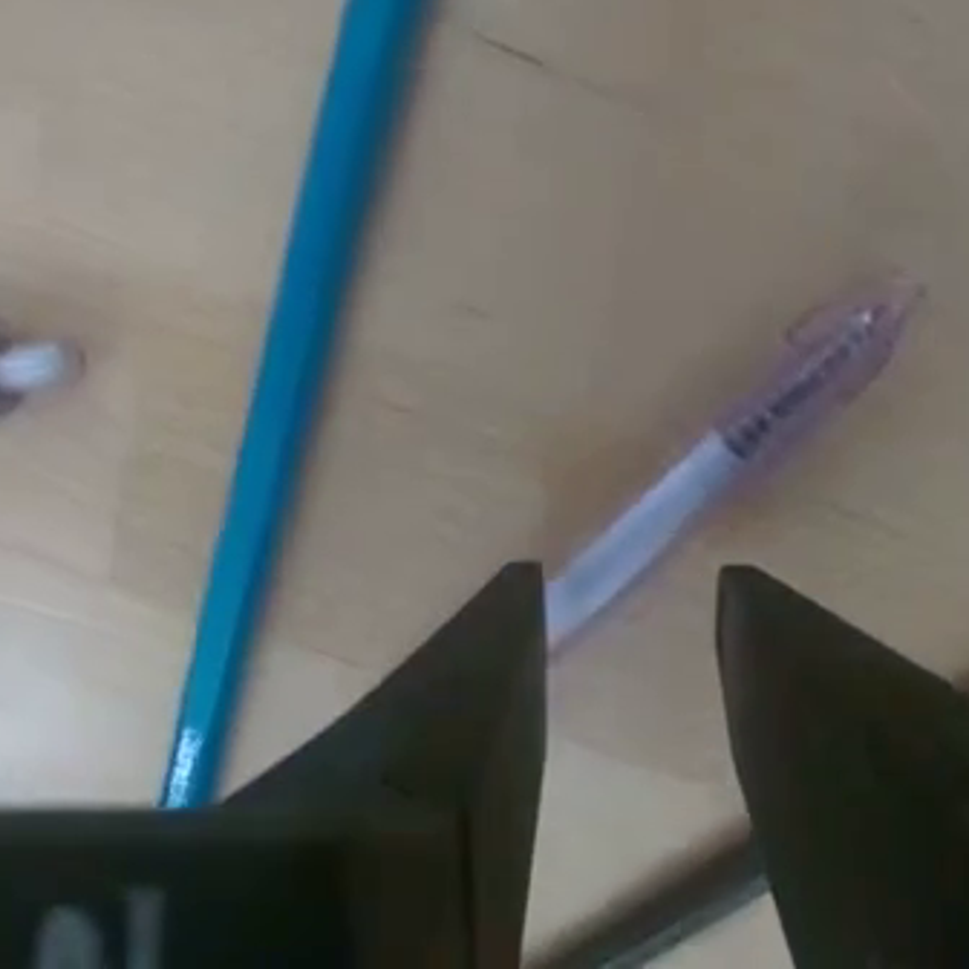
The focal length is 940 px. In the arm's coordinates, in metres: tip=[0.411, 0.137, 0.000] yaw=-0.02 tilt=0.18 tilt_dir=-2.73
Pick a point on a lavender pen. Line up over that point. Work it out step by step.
Lavender pen: pixel (725, 465)
Where the gripper would land: (660, 583)
Gap right in the image ≈ 0.007 m
Gap up in the image ≈ 0.016 m
Image right, in the arm's axes = (cos(yaw), sin(yaw)) = (cos(-0.02), sin(-0.02)) = (1.000, -0.020)
Image up, in the arm's axes = (-sin(yaw), cos(yaw)) = (0.020, 1.000)
Move = gap right × image right + gap up × image up = 0.007 × (1.000, -0.020) + 0.016 × (0.020, 1.000) = (0.007, 0.016) m
Goal = tip + move = (0.411, 0.137) + (0.007, 0.016) = (0.418, 0.153) m
Distance to move = √(0.007² + 0.016²) = 0.017 m
Lined up before the move (within 0.02 m)? 0.017 < 0.02, so yes
